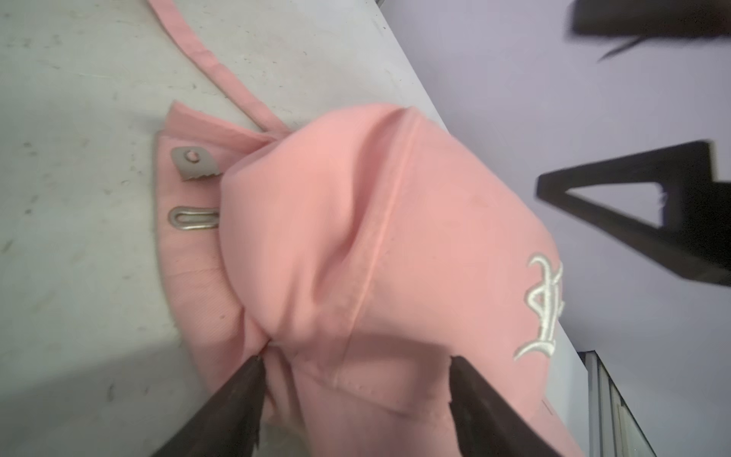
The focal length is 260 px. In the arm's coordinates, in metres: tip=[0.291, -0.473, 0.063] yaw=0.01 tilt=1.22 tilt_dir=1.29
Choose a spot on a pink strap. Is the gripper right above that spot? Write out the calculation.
Pink strap: at (181, 32)
Spot straight below the gripper: (360, 370)
Gap right in the picture ≈ -0.118 m
Gap up in the picture ≈ 0.171 m
Picture right, in the arm's axes = (cos(yaw), sin(yaw)) = (cos(0.01), sin(0.01)) = (1.000, 0.010)
Picture up, in the arm's axes = (-sin(yaw), cos(yaw)) = (-0.010, 1.000)
Move = gap right × picture right + gap up × picture up = -0.118 × (1.000, 0.010) + 0.171 × (-0.010, 1.000) = (-0.120, 0.170) m
New position = tip + move = (0.291, -0.473) + (-0.120, 0.170) = (0.171, -0.303) m
Distance to move = √((-0.120)² + 0.170²) = 0.208 m
Lined up (within 0.02 m)? 0.208 ≥ 0.02, so no
